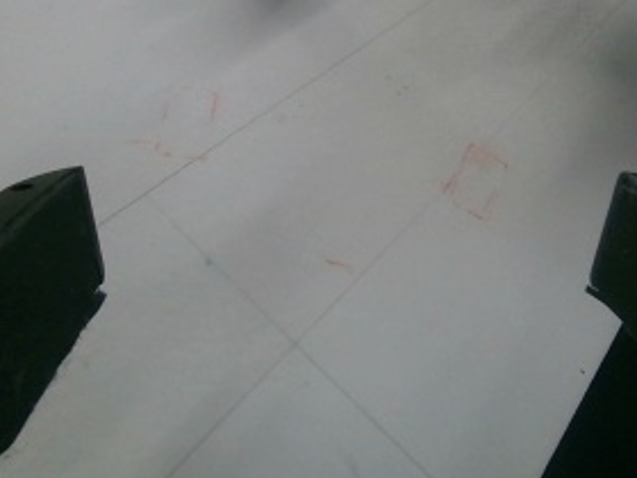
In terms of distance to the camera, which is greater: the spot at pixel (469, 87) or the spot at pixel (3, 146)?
the spot at pixel (469, 87)

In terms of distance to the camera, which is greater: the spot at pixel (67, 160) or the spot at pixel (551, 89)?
the spot at pixel (551, 89)

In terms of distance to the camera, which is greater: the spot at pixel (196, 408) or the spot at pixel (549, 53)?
the spot at pixel (549, 53)

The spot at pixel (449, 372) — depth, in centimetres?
20.9 centimeters

